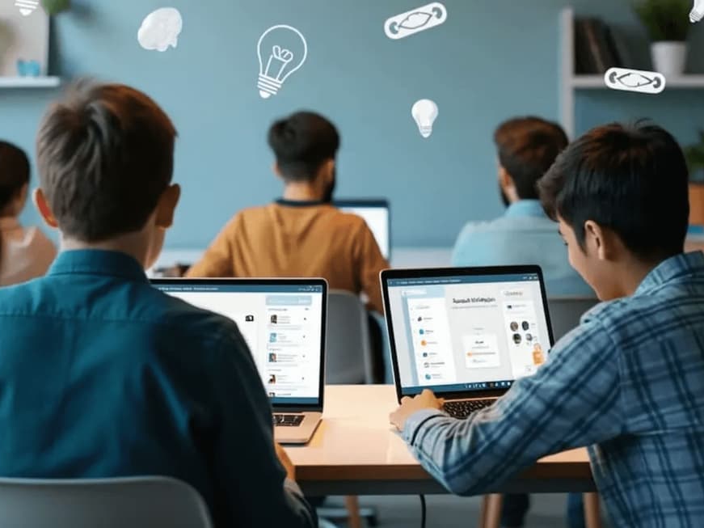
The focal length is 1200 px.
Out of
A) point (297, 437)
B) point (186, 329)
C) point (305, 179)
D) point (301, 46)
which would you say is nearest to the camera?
point (186, 329)

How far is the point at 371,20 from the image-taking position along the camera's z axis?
4902 mm

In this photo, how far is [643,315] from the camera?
1.61 metres

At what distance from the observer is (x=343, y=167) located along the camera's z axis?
498 centimetres

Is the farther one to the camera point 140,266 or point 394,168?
point 394,168

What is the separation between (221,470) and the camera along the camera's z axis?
1410mm

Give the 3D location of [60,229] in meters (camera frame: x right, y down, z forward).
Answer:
(-0.35, -0.04, 1.44)

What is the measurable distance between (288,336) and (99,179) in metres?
0.90

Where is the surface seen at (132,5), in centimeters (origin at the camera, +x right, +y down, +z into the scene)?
(-91, -107, 492)

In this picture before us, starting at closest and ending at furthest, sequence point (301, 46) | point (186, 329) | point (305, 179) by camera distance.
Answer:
point (186, 329)
point (305, 179)
point (301, 46)

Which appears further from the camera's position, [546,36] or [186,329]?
[546,36]

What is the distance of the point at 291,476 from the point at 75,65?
3508 mm

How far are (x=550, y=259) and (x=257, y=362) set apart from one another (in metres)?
1.14

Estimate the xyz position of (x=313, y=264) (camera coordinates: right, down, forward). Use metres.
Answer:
(-0.10, 0.00, 3.20)

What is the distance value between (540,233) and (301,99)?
2.06 metres

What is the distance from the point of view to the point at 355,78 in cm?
493

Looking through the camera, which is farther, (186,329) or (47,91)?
(47,91)

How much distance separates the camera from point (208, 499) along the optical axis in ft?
4.68

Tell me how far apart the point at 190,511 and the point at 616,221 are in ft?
2.46

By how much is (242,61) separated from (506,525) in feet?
7.65

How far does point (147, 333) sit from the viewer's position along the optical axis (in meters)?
1.35

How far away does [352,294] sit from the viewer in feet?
10.0

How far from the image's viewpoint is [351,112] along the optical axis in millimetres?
4947
